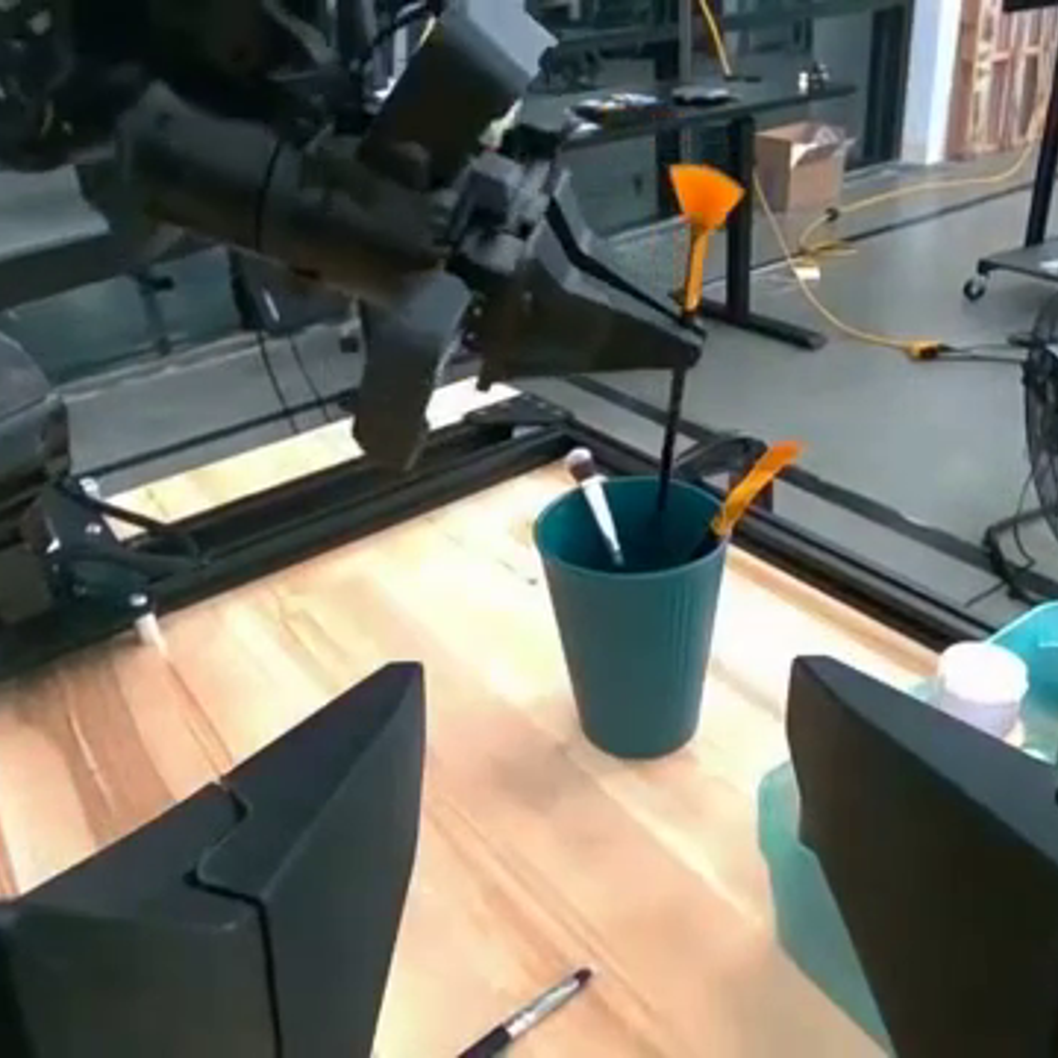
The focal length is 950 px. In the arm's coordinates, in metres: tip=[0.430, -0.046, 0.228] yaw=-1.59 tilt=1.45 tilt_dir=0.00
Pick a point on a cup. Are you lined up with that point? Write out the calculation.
Cup: at (636, 624)
Spot straight below the gripper: below the image
Error right in the image ~ 0.010 m
Error up in the image ~ 0.231 m
Image right, in the arm's axes = (cos(yaw), sin(yaw)) = (cos(-1.59), sin(-1.59)) = (-0.019, -1.000)
Image up, in the arm's axes = (-sin(yaw), cos(yaw)) = (1.000, -0.019)
Move = error right * image right + error up * image up = 0.010 * (-0.019, -1.000) + 0.231 * (1.000, -0.019) = (0.231, -0.014) m
Target = tip + move = (0.430, -0.046) + (0.231, -0.014) = (0.661, -0.060) m
Length of the move = sqrt(0.231**2 + (-0.014)**2) = 0.231 m
Lined up (within 0.02 m)? 0.231 >= 0.02, so no
